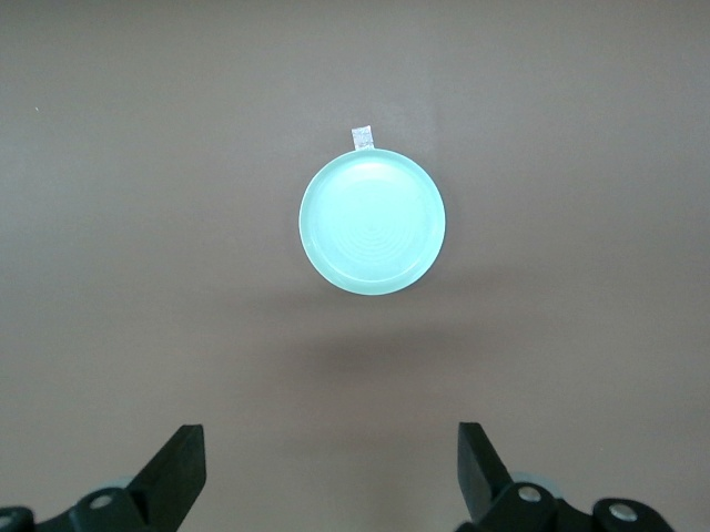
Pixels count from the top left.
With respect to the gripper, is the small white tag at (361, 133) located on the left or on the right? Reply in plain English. In the photo, the small white tag at (361, 133) is found to the right of the gripper.
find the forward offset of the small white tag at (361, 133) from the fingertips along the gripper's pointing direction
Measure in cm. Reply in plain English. Measured along the approach axis, the fingertips are short of the small white tag at (361, 133) by 39.1 centimetres.
